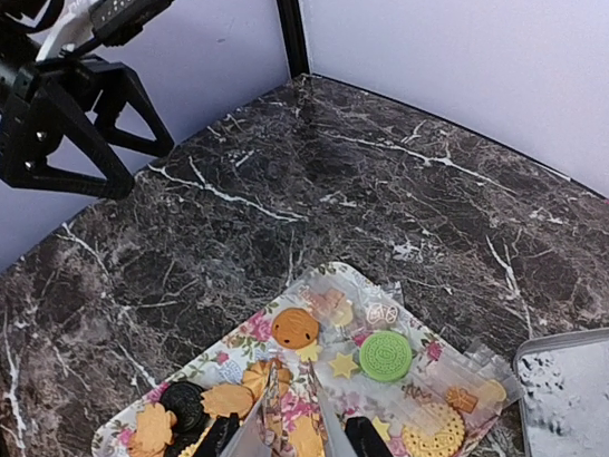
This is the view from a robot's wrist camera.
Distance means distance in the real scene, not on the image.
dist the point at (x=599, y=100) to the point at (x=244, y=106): 54.8 cm
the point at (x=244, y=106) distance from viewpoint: 64.0 cm
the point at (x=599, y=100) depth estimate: 35.5 cm
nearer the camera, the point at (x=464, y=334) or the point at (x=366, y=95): The point at (x=464, y=334)
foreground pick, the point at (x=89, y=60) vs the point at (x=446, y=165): The point at (x=89, y=60)
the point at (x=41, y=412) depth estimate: 29.5 cm
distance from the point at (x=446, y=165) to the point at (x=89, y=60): 41.5 cm
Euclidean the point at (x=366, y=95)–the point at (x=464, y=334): 43.5 cm
